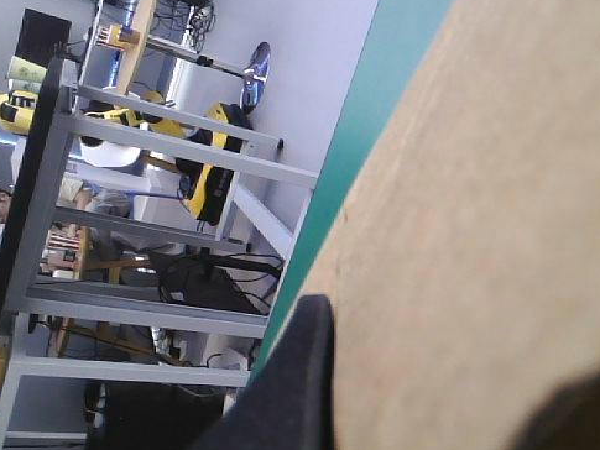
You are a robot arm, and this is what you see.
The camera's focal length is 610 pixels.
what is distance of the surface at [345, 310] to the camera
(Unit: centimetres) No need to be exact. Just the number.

10

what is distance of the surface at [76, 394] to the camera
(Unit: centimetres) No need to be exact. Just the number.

316

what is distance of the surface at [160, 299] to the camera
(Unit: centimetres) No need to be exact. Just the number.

245

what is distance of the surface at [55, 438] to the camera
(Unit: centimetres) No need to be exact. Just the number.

289

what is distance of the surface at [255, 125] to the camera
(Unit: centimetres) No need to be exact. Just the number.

373

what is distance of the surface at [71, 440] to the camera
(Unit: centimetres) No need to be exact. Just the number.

291

